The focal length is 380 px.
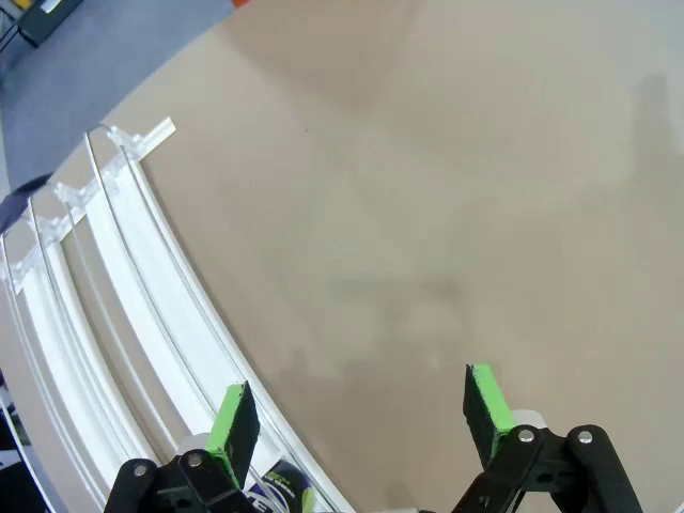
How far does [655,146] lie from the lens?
0.750 ft

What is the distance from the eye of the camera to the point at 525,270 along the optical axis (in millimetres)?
235

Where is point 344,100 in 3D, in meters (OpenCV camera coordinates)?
(-0.003, -0.129, 0.265)

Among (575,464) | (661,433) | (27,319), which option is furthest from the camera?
(27,319)

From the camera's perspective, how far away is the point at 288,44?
0.913ft

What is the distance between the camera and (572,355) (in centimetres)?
22.4

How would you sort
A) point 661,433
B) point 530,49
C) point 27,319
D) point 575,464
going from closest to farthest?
point 575,464 < point 661,433 < point 530,49 < point 27,319

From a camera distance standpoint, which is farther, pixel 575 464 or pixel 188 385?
pixel 188 385

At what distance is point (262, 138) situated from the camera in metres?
0.270

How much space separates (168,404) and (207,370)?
1.86 inches

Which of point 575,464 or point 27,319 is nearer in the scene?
point 575,464

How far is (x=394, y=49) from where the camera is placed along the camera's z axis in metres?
0.265

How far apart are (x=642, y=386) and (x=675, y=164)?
180 mm

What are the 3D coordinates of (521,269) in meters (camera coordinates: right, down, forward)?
(0.112, -0.004, 0.235)

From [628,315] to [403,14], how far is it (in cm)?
29.2

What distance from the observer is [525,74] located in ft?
0.818

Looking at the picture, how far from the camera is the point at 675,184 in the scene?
0.223 meters

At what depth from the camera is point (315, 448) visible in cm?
23.9

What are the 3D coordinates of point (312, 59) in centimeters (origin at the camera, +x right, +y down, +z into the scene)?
(-2.9, -17.2, 27.3)

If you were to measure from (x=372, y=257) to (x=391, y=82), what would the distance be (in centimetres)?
13.3

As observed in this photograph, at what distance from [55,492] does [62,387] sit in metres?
0.128

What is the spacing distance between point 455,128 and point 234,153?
16.3 cm
